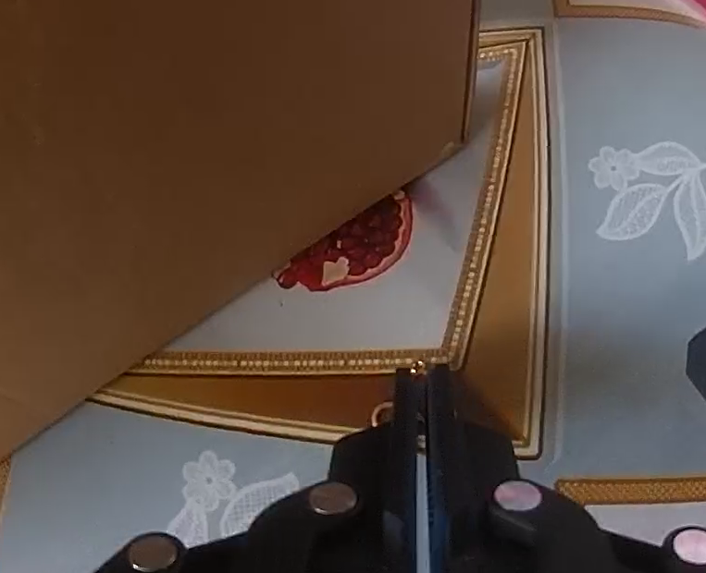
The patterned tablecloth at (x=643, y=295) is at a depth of 13.0 cm.
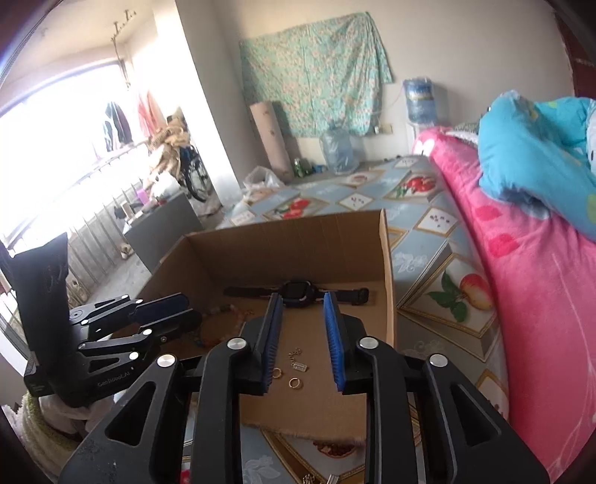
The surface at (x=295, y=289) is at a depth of 32.3 cm.
